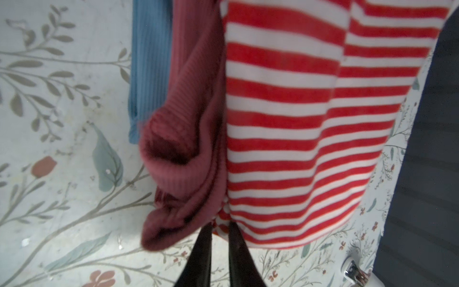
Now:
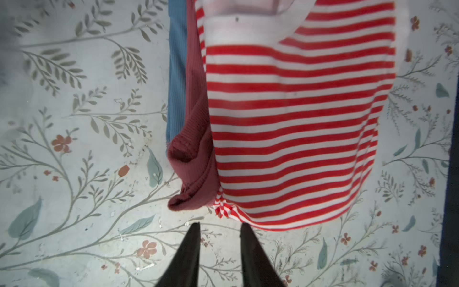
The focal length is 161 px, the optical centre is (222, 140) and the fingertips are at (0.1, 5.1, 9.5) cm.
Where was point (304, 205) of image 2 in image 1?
[325, 211]
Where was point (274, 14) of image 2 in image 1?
out of view
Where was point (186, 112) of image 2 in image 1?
[174, 66]
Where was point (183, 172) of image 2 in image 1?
[175, 180]
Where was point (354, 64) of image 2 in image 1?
[416, 28]
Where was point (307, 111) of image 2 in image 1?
[355, 88]
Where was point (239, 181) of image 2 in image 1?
[264, 190]
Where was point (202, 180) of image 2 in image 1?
[206, 192]
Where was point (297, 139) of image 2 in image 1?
[336, 126]
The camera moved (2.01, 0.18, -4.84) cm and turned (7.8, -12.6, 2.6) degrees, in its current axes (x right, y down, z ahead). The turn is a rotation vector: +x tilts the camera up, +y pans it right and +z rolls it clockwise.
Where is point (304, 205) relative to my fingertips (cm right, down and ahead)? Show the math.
In image 1: (325, 211)
Lens distortion: small
With the camera's turn undone = (325, 211) rotated by (-7.8, 12.6, -2.6) degrees = (402, 251)
Disparity in x = 402 − 304 = 98 px
Pixels from centre = 402 − 222 = 180 px
Depth = (focal length × move right − pixels from centre × move ahead) / disparity = (161 × 2.01 − 180 × (-4.84)) / 98 = (323.61 − (-871.2)) / 98 = 1194.81 / 98 = 12.2 cm
Right of the camera ≈ 6.2 cm
Down from the camera ≈ 4.5 cm
Offset = (right, down, depth) − fingertips = (6.2, 4.5, 12.2) − (0.1, 5.1, 9.5) = (6.1, -0.6, 2.7) cm
Between the fingers? no
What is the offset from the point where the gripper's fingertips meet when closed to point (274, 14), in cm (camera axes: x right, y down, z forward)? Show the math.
In image 1: out of view, so can't triangulate
Depth ≈ 9.7 cm
Right of the camera ≈ 3.1 cm
Down from the camera ≈ -7.1 cm
Offset = (right, down, depth) − fingertips = (3.1, -7.1, 9.7) − (0.1, 5.1, 9.5) = (3.0, -12.2, 0.2) cm
Between the fingers? no
